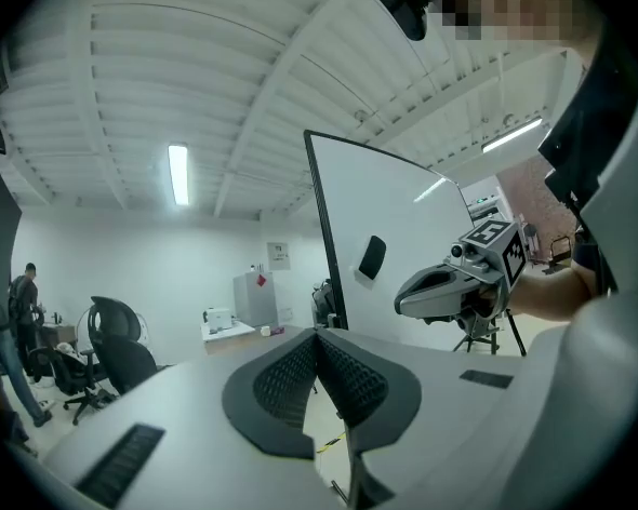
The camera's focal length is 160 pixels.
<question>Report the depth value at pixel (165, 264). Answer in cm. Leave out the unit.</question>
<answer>218.5</answer>
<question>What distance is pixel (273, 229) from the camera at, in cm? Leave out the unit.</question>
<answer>358.3</answer>
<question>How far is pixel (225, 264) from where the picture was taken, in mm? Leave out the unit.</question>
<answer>2889</answer>
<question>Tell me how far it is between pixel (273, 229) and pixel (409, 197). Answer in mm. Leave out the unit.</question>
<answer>3321</answer>
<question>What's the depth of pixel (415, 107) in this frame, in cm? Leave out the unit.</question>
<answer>138.8</answer>
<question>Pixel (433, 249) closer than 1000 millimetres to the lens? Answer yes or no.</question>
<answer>yes</answer>
